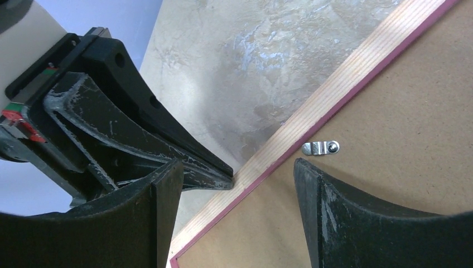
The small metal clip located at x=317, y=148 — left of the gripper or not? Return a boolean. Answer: False
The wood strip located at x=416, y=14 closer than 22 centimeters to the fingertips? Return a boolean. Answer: True
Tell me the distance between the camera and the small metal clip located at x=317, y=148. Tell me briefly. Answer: 14.7 centimeters or so.
